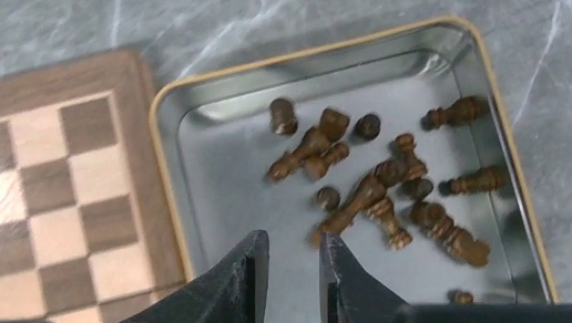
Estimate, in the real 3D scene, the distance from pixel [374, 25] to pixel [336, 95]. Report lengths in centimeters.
5.4 centimeters
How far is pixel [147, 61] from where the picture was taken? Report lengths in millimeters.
322 millimeters
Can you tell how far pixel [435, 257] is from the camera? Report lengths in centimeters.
29.5 centimeters
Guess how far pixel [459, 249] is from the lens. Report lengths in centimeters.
27.7 centimeters
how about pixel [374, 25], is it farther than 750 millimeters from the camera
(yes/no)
no
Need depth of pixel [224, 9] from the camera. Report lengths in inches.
12.7 inches
